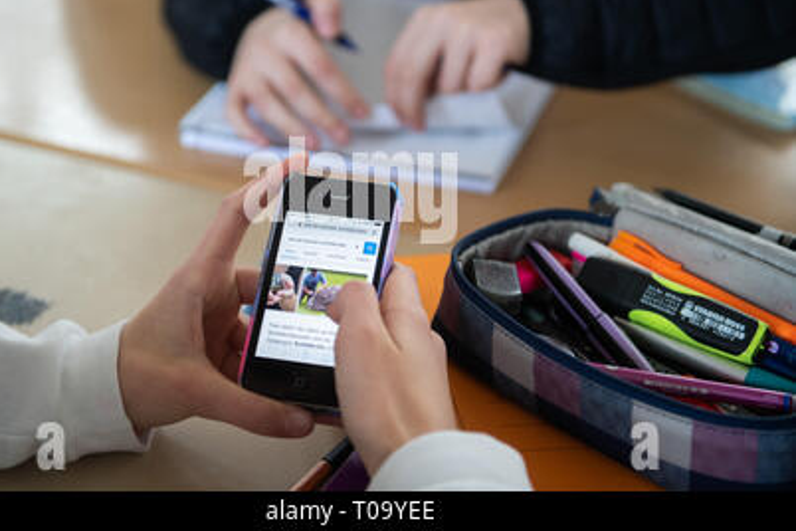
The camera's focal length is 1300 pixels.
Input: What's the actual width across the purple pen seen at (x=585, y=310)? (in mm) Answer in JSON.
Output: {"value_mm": 12}
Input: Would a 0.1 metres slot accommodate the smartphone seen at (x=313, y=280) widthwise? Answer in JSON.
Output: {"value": true}
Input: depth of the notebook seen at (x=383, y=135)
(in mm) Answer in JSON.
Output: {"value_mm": 857}
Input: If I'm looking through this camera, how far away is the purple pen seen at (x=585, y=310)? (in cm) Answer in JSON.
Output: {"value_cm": 62.1}
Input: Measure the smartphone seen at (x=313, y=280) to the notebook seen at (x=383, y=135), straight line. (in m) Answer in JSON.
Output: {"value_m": 0.240}
